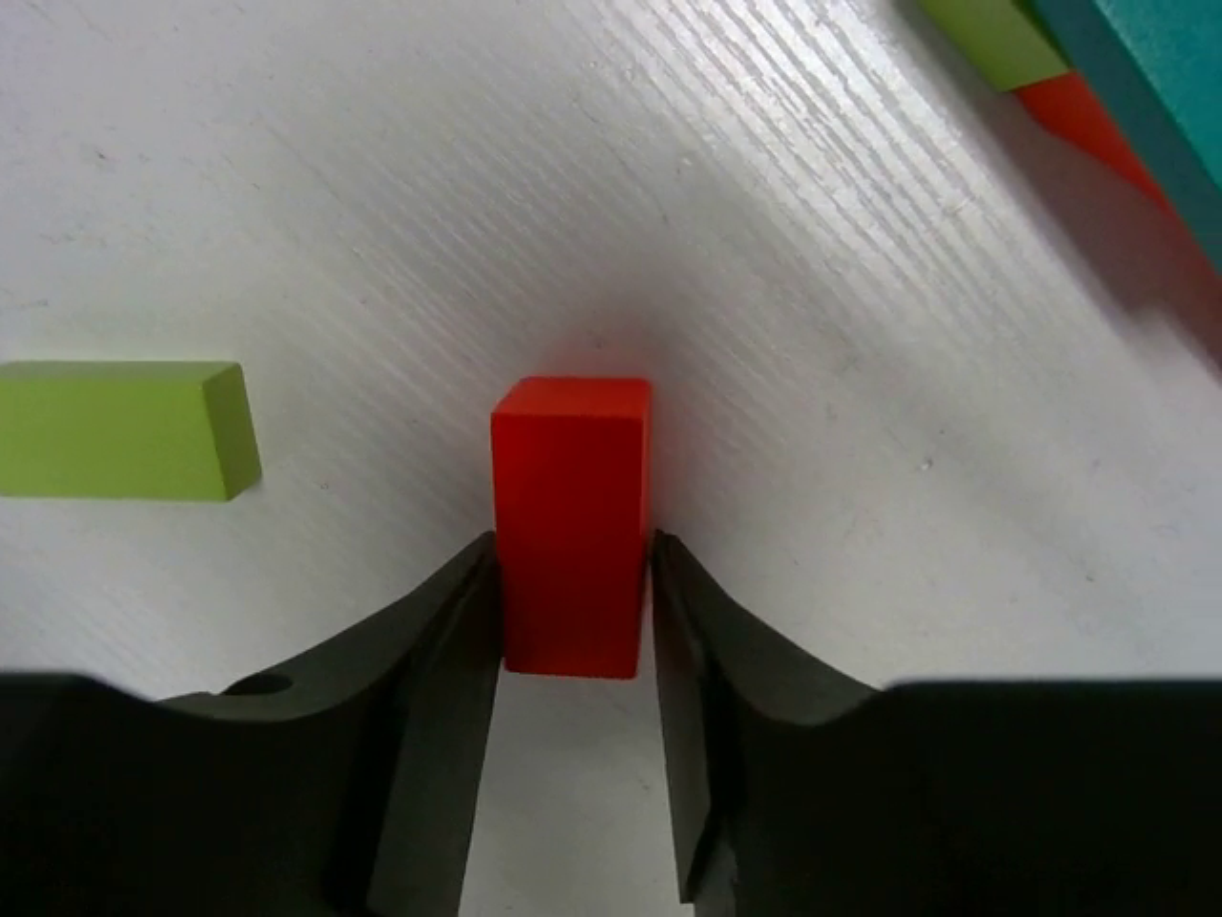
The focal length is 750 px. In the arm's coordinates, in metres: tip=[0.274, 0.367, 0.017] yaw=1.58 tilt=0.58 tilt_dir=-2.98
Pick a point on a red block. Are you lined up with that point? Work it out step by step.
Red block: at (568, 528)
Where the gripper would land: (580, 553)
Error right in the picture ~ 0.001 m
Error up in the picture ~ 0.015 m
Picture right, in the arm's axes = (cos(yaw), sin(yaw)) = (cos(1.58), sin(1.58)) = (-0.009, 1.000)
Picture up, in the arm's axes = (-sin(yaw), cos(yaw)) = (-1.000, -0.009)
Move = error right * picture right + error up * picture up = 0.001 * (-0.009, 1.000) + 0.015 * (-1.000, -0.009) = (-0.015, 0.001) m
New position = tip + move = (0.274, 0.367) + (-0.015, 0.001) = (0.259, 0.368) m
Distance to move = sqrt((-0.015)**2 + 0.001**2) = 0.015 m
Lined up (within 0.02 m)? 0.015 < 0.02, so yes
